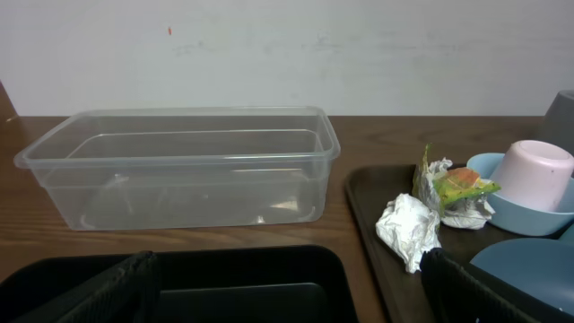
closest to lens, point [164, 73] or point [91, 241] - Point [91, 241].
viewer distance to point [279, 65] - 54.3 cm.
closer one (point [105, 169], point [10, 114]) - Point [105, 169].
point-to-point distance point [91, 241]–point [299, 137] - 27.1 cm.
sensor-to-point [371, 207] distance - 36.1 cm.
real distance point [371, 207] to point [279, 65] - 32.2 cm.
